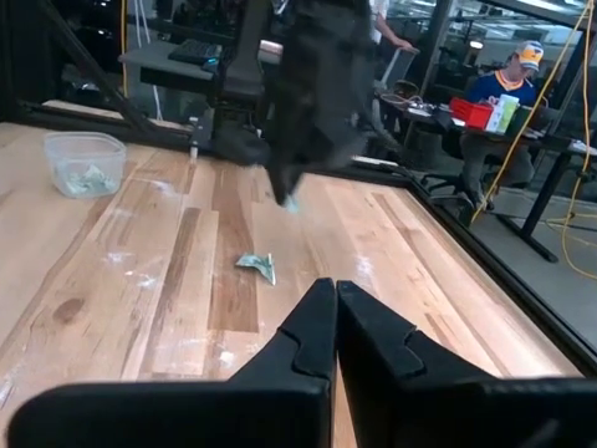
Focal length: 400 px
nearer the camera, the point at (581,375) or the point at (454,47) = The point at (581,375)
the point at (21,101) to the point at (311,193) dist = 50.2 cm
the point at (509,254) range from camera = 267.4 cm
which nearer the point at (443,31) or the point at (311,193) = The point at (311,193)
depth at the point at (21,101) = 66.3 cm
the point at (245,275) distance from lens = 41.9 cm
direct distance the point at (581,375)–the point at (509,254) = 255.3 cm
